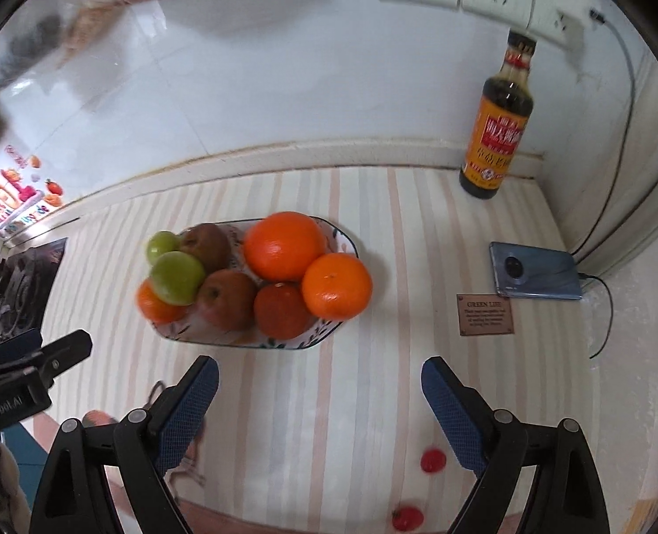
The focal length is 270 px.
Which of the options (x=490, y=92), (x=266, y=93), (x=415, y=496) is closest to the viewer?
(x=415, y=496)

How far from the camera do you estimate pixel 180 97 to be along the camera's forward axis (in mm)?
275

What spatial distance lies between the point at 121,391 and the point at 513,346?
19.91 inches

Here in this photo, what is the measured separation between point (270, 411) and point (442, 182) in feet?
1.223

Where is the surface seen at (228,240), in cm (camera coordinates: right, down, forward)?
(-11.5, -3.2, 30.0)

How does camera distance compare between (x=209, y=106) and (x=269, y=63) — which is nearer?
(x=269, y=63)

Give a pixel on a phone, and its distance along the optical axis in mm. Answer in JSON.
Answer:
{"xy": [535, 276], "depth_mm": 276}

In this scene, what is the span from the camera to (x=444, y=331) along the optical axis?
0.884 feet

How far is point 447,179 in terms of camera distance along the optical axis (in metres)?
0.363

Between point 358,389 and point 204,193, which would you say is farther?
point 204,193

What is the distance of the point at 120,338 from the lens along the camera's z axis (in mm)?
303

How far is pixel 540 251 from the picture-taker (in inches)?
11.46

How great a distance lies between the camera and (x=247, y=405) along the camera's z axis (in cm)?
25.4

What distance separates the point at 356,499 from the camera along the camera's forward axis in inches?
7.79

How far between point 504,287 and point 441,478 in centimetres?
22.6

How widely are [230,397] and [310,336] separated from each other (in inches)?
4.53

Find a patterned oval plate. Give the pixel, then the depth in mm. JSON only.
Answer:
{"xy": [343, 241], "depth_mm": 300}

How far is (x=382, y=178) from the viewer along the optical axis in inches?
14.65

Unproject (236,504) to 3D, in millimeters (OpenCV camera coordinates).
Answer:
(-99, 258, 199)

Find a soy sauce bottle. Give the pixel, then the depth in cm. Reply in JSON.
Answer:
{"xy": [497, 117], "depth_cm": 22.7}

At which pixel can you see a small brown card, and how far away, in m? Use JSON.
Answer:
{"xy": [485, 314], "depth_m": 0.272}
